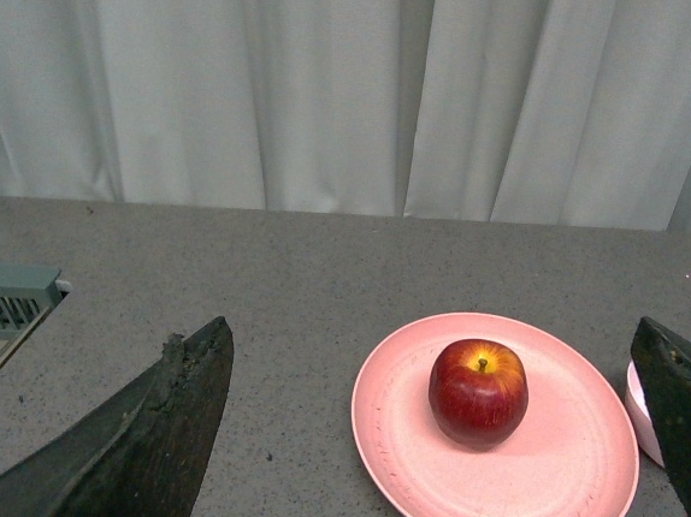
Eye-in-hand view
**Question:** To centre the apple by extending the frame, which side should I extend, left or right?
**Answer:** right

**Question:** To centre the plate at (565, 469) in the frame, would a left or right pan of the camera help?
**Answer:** right

